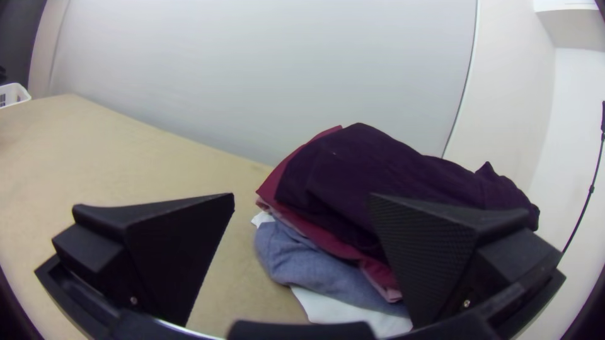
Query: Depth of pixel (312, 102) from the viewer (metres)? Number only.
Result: 0.596
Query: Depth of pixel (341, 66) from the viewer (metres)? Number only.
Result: 0.576
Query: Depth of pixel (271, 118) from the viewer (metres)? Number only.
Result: 0.599
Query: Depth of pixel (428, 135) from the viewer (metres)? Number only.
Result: 0.650
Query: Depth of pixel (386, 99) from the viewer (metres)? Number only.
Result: 0.608
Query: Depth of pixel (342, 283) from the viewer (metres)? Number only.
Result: 0.182
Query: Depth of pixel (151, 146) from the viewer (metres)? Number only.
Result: 0.417
